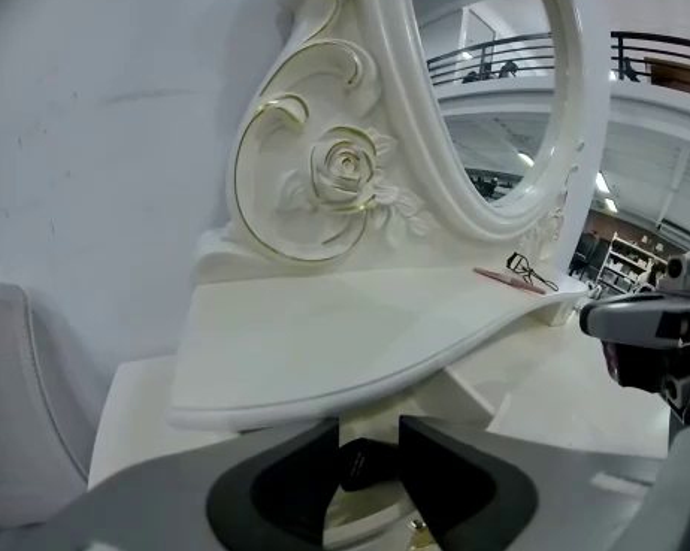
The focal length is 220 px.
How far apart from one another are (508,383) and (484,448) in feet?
0.760

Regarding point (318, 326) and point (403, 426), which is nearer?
point (403, 426)

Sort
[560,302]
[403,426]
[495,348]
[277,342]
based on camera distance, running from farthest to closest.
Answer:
[560,302] → [495,348] → [277,342] → [403,426]

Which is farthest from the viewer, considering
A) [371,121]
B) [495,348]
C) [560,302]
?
[560,302]

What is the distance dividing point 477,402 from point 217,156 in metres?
0.264

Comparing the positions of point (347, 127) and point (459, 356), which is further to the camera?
point (347, 127)

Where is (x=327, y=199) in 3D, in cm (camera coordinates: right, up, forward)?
(-1.4, 6.0, 17.8)

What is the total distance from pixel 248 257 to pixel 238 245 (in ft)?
0.041

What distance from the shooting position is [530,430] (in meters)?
0.145

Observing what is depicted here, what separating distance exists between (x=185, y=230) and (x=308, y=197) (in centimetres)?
11.0

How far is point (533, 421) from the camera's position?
0.154m

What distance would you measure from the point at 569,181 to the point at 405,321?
570 mm

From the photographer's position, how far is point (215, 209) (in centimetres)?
18.2

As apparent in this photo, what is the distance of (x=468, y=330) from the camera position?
148 mm

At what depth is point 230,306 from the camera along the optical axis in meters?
0.153

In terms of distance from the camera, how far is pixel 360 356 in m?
0.118

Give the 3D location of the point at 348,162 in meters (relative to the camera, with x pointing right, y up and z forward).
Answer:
(0.001, 0.088, 0.169)

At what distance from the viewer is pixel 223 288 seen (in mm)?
175

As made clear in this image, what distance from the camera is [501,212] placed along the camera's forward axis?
0.287 metres

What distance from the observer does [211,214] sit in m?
0.182

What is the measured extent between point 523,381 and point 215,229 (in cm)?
37.3

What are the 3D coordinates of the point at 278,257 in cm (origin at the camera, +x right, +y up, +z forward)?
(-5.6, 1.6, 19.1)

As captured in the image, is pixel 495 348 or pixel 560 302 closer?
pixel 495 348
